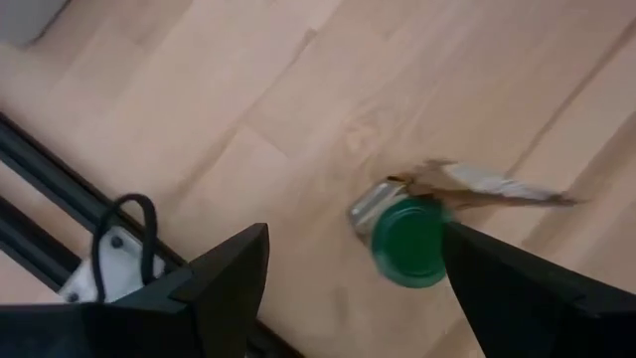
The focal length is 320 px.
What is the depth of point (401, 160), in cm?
25.5
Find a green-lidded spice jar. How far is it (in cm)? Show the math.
Pixel: (398, 220)
Edge pixels: (372, 254), (445, 210)
Apparent size = sqrt((445 - 372)^2 + (254 - 210)^2) = 85 px
Real size ≈ 4.0 cm
Distance from the camera = focal length * real size / apparent size = 320 * 4.0 / 85 = 15.1 cm
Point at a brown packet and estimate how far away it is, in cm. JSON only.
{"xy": [462, 185], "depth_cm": 16.2}
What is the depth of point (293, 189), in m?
0.256
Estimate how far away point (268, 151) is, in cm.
25.5
